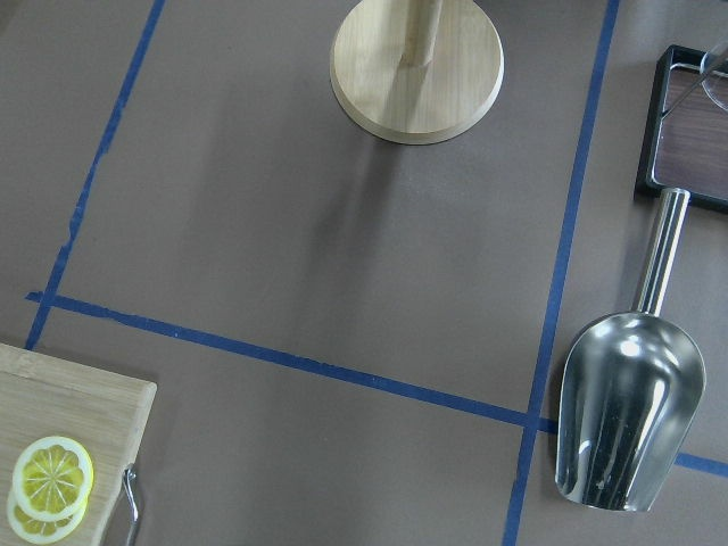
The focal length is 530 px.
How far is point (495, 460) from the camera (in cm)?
40.0
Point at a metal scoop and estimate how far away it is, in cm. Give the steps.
Position in the image: (633, 386)
Endpoints: (585, 329), (704, 374)
Span in pixels = √((704 − 585)² + (374 − 329)²) = 127 px
Actual span ≈ 8.5 cm
Depth = focal length × actual span / span in pixels = 530 × 8.5 / 127 = 35.5 cm
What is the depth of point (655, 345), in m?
0.369
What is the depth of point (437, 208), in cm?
44.0
